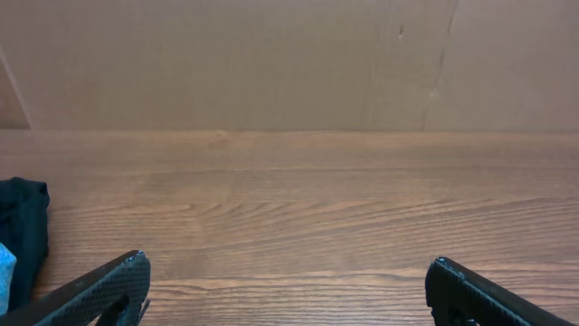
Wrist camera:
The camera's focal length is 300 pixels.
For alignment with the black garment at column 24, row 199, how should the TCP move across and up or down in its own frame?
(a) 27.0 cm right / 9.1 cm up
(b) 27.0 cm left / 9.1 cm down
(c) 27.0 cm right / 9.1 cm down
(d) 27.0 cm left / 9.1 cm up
b

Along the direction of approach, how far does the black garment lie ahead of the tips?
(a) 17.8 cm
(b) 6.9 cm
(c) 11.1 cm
a

